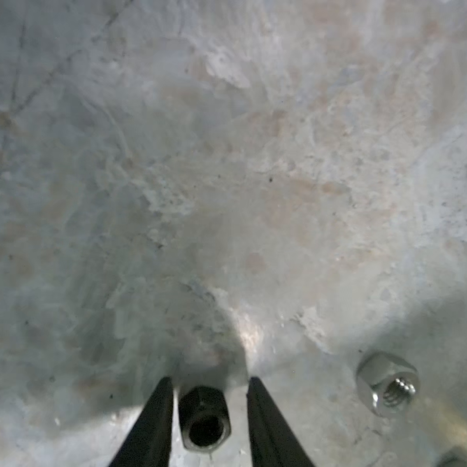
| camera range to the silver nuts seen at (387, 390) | 10.7 cm |
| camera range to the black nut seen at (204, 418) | 9.2 cm |
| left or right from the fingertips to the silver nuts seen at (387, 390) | right |
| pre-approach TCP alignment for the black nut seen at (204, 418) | 0.1 cm left, then 0.6 cm down |
